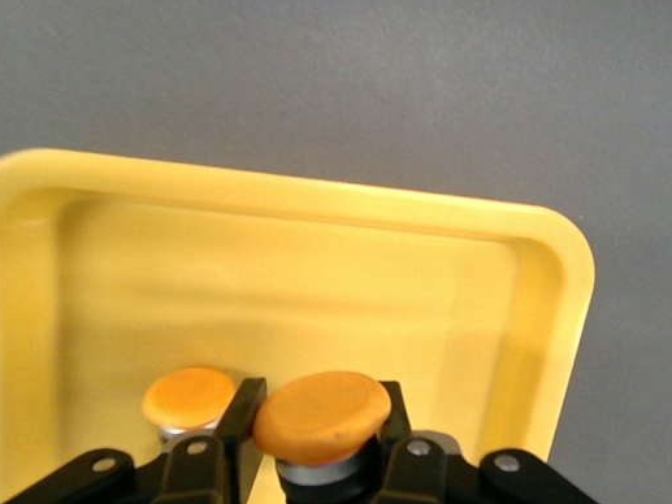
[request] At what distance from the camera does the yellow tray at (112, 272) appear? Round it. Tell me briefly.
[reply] Its depth is about 23 cm.
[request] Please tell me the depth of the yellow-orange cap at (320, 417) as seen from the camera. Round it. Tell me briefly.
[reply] The camera is 13 cm from the yellow-orange cap at (320, 417).
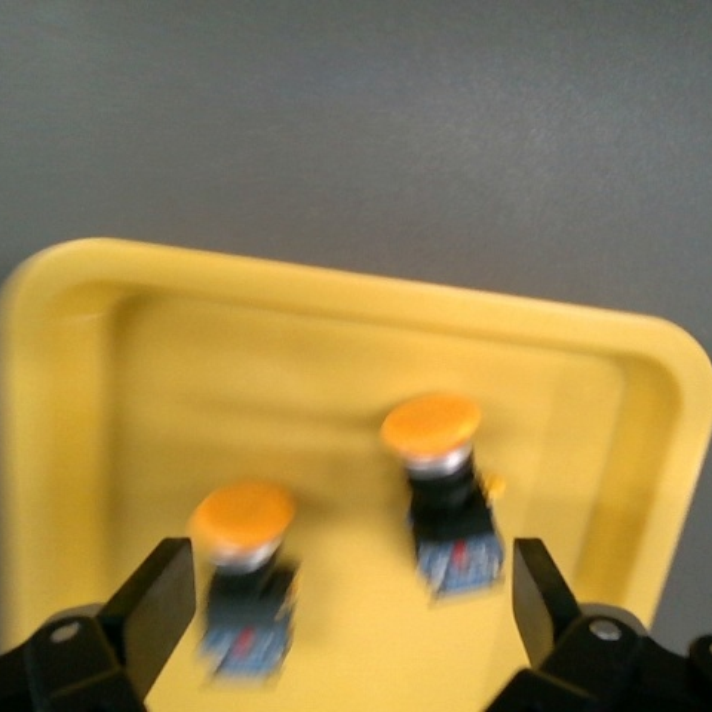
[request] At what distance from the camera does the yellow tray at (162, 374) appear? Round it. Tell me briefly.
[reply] Its depth is about 23 cm.
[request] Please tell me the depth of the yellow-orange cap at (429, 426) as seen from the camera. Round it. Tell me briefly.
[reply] The camera is 23 cm from the yellow-orange cap at (429, 426).
